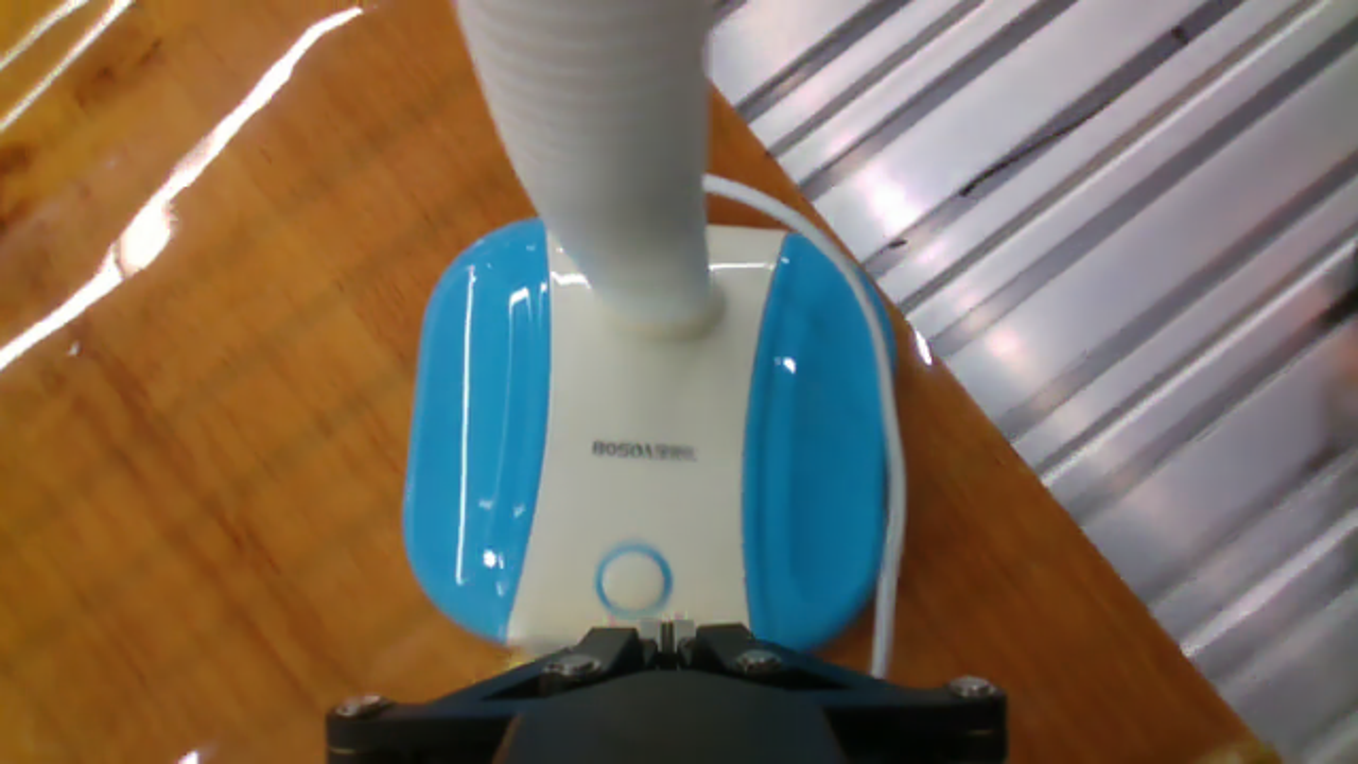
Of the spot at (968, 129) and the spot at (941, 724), the spot at (941, 724) is higher.
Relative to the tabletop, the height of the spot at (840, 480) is 26 millimeters.
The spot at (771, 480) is 31 millimeters above the tabletop.
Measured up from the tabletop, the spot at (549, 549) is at 32 millimeters.
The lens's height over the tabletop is 363 millimeters.
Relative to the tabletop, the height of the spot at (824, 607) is 23 millimeters.
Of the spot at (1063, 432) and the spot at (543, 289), the spot at (543, 289) is higher.
